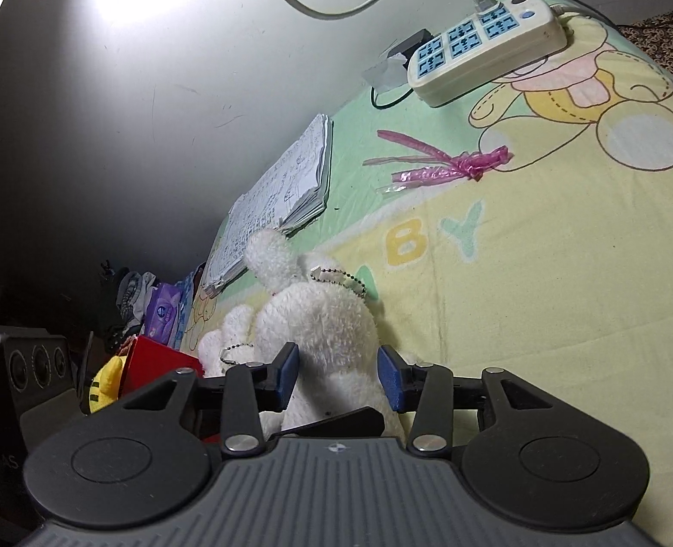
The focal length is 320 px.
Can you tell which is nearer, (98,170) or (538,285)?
(538,285)

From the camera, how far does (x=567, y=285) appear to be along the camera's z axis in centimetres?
12.7

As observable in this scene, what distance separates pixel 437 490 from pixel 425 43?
0.38 metres

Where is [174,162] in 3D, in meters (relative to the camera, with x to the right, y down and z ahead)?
(-0.335, -0.229, 0.575)

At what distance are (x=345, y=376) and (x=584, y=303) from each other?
0.12 m

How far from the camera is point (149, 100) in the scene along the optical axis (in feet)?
1.46

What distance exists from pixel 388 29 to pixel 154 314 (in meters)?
0.78

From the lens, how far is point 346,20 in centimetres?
33.4

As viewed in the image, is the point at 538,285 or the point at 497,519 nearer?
the point at 497,519

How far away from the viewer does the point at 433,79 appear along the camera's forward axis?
0.790 ft

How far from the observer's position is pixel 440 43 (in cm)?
25.5

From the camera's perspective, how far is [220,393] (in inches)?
3.33

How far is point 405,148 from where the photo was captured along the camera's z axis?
0.921 feet

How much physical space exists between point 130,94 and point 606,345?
694 millimetres

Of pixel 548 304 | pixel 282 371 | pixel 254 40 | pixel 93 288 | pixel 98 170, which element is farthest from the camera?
pixel 93 288

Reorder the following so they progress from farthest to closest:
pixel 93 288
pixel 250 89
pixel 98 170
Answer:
pixel 93 288, pixel 98 170, pixel 250 89

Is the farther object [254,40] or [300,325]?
[254,40]

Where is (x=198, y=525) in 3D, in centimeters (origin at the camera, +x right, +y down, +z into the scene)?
(-2.1, 3.8, 3.3)

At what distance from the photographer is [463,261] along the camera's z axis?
7.24 inches

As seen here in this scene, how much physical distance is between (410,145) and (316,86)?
0.804 feet

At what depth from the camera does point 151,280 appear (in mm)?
863

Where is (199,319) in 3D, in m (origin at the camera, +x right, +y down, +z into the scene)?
(-0.244, 0.082, 0.532)

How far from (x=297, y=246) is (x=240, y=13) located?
34.7cm
